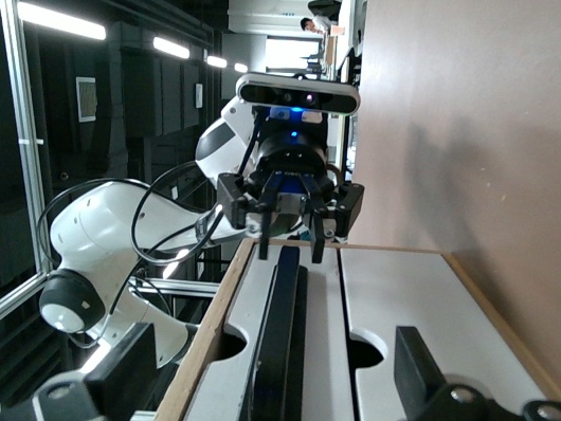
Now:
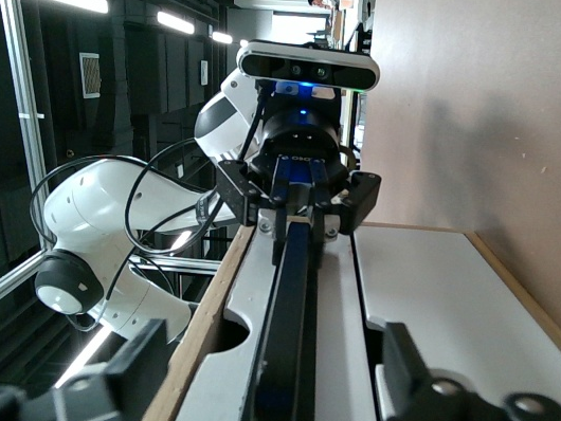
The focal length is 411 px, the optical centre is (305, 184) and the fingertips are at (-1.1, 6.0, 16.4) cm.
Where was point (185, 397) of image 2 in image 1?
[193, 396]
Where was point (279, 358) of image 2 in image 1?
[271, 360]
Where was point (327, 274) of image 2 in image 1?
[315, 292]
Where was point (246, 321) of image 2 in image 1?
[243, 333]
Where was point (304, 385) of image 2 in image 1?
[291, 385]
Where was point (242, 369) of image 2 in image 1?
[241, 374]
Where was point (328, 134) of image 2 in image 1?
[317, 153]
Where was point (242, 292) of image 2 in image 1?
[240, 309]
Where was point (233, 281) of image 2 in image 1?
[232, 300]
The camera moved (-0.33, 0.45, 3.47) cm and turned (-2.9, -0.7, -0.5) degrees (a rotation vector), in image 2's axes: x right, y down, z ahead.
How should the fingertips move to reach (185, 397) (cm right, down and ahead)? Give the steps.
Same point in image 1: (193, 396)
Lens distortion: small
Corrected for the turn = (193, 396) rotated by (2.9, 0.7, 0.5) degrees = (199, 369)
Disparity in y = 369 - 397 = -28 px
Pixels from centre = 369 - 184 = 185 px
Depth = (focal length × move down - pixels from centre × move ahead) / disparity = (411 × 0.45 - 185 × 3.47) / (-28) = (184.95 - 641.95) / (-28) = -457 / (-28) = 16.3 cm
Right of the camera = (x - centre x) × depth / focal length = (185 - 305) × 16.3 / 411 = -4.8 cm
Down from the camera = (y - centre y) × depth / focal length = (397 - 184) × 16.3 / 411 = 8.4 cm
From the fingertips = (right, down, depth) - fingertips = (-4.8, 8.4, 16.3) - (-1.1, 6.0, 16.4) = (-3.7, 2.4, -0.1) cm
Would closing now pinch that exact spot? no
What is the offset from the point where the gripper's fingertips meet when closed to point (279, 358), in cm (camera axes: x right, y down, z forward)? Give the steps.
Same point in image 1: (271, 360)
Lens distortion: small
Corrected for the turn = (271, 360) rotated by (2.9, 0.7, 0.5) degrees = (275, 335)
Disparity in y = 335 - 358 = -23 px
Pixels from centre = 335 - 184 = 151 px
Depth = (focal length × move down - pixels from centre × move ahead) / disparity = (411 × 0.45 - 151 × 3.47) / (-23) = (184.95 - 523.97) / (-23) = -339.02 / (-23) = 14.7 cm
Right of the camera = (x - centre x) × depth / focal length = (279 - 305) × 14.7 / 411 = -0.9 cm
Down from the camera = (y - centre y) × depth / focal length = (358 - 184) × 14.7 / 411 = 6.2 cm
From the fingertips = (right, down, depth) - fingertips = (-0.9, 6.2, 14.7) - (-1.1, 6.0, 16.4) = (0.2, 0.2, -1.7) cm
Would closing now pinch that exact spot? yes
